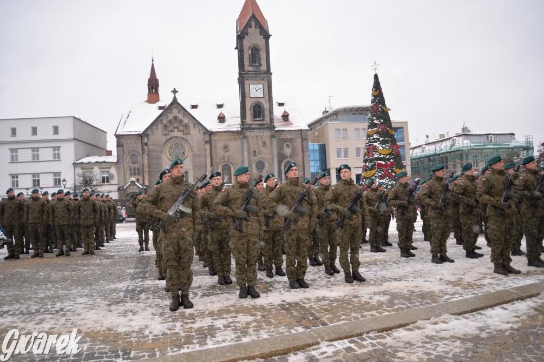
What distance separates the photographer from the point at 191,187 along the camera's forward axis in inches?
229

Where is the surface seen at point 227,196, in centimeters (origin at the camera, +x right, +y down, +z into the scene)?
(-78, 27, 638)

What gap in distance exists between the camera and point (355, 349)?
388cm

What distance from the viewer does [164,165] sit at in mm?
45216

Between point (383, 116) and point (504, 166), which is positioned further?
point (383, 116)

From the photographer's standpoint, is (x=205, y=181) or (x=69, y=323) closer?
(x=69, y=323)

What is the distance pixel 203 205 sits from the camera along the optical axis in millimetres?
8169

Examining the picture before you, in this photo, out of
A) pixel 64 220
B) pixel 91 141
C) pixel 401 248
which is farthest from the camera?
pixel 91 141

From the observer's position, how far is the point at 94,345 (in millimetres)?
4175

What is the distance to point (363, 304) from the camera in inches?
207

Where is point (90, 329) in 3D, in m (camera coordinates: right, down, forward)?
(-2.31, 1.89, 4.71)

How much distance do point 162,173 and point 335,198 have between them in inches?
142

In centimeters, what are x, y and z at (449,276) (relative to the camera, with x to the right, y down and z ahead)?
(325, 175, 678)

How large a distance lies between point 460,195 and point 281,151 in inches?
1520

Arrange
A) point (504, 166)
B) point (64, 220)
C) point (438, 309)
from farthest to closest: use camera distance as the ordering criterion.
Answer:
point (64, 220)
point (504, 166)
point (438, 309)

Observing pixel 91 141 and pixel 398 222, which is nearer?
pixel 398 222

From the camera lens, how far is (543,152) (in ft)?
104

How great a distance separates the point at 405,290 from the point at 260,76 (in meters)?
43.2

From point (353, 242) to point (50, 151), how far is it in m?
54.2

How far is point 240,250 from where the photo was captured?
238 inches

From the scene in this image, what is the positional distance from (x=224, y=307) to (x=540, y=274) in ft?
18.3

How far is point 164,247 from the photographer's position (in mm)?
5503

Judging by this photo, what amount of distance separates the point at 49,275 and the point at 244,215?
5.74 m
